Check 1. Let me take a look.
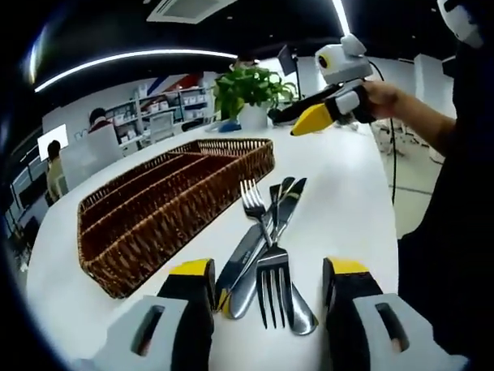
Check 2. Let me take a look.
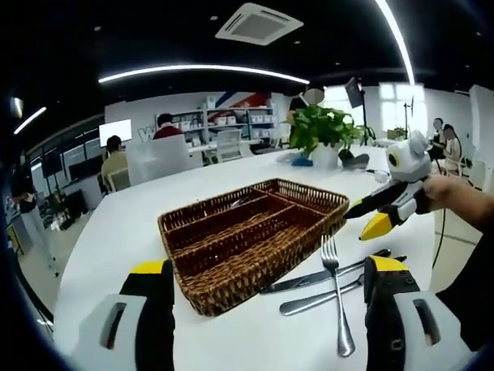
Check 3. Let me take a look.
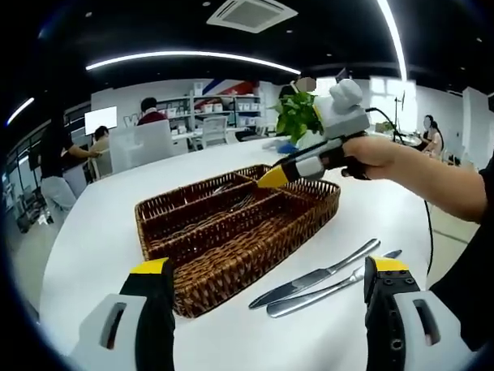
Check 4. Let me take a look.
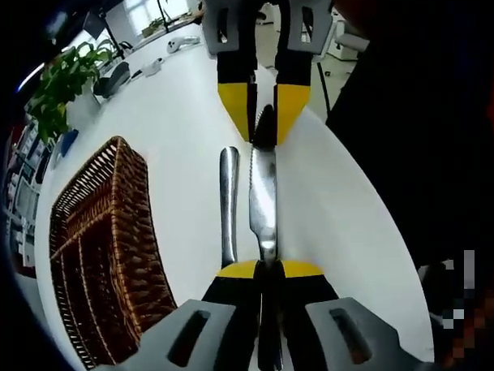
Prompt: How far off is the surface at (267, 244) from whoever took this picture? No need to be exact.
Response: 13cm.

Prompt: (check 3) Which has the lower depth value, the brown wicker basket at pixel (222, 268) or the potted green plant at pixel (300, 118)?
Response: The brown wicker basket.

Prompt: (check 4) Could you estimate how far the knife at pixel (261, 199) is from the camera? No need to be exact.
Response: 14cm.

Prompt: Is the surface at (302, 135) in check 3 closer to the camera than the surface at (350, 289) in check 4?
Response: Nope.

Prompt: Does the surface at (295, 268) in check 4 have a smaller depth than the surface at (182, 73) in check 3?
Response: Yep.

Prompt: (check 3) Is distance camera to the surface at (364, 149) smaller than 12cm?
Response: Nope.

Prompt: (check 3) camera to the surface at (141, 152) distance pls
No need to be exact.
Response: 91cm.

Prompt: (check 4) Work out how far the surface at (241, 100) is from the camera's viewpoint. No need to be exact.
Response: 10cm.

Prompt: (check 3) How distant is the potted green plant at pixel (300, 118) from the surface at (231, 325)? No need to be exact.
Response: 72cm.

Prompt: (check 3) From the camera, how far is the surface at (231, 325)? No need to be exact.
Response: 13cm.

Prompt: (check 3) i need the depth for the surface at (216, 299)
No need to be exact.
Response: 16cm.

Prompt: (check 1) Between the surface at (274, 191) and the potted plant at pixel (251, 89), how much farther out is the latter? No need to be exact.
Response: 38cm.

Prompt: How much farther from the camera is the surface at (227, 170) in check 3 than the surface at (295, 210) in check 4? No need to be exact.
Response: 49cm.

